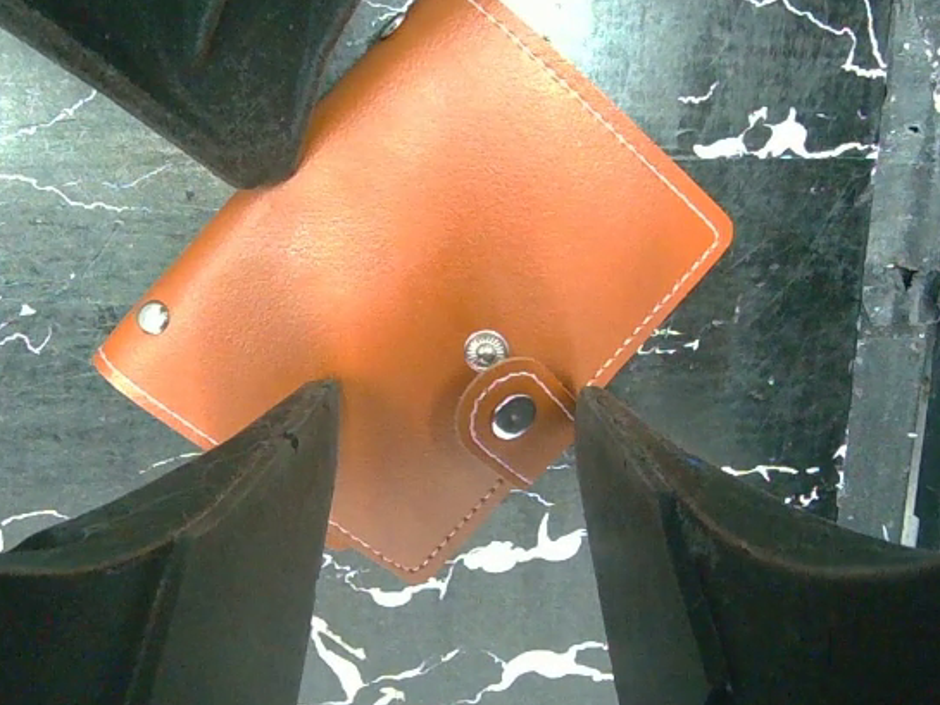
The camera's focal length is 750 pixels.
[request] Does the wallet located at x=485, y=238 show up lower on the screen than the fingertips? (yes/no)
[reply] no
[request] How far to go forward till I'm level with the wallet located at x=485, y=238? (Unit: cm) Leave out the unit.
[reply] 2.1
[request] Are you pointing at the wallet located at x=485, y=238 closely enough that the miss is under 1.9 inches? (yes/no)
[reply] yes
